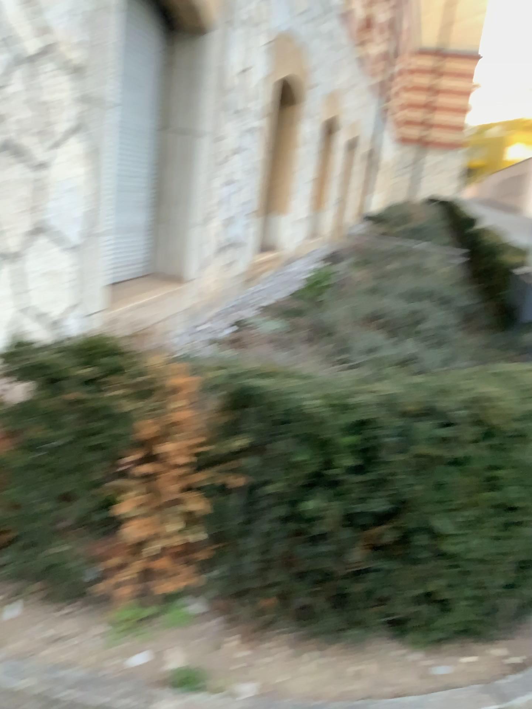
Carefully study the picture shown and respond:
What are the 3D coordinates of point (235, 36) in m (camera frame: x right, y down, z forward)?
(-0.22, -2.32, 4.36)

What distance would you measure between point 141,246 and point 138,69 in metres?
1.23

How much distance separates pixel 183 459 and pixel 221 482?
0.16 meters

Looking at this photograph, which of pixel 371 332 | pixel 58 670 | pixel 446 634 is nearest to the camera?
pixel 58 670

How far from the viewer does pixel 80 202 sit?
2812mm

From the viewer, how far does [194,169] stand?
4.45 meters

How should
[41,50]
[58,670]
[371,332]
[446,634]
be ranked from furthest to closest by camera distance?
[371,332] → [41,50] → [446,634] → [58,670]

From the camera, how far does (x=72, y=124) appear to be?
8.62 ft

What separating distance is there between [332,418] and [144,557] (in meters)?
0.76

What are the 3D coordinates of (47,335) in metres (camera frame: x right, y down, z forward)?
(-1.01, -0.05, 2.71)

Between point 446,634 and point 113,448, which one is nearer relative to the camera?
point 113,448

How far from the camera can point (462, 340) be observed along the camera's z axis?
14.1ft

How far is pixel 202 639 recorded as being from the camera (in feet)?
5.73

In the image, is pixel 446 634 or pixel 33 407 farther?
pixel 446 634

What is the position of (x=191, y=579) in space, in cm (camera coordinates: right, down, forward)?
(-23, 72, 182)

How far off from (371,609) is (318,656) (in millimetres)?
211

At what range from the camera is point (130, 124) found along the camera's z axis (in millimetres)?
3268

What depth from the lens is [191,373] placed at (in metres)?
1.72

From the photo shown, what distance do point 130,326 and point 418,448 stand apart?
2287 millimetres

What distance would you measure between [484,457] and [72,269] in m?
2.10

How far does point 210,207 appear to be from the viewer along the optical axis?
4.57 metres

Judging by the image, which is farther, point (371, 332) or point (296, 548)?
point (371, 332)

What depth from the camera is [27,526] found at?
1647 millimetres
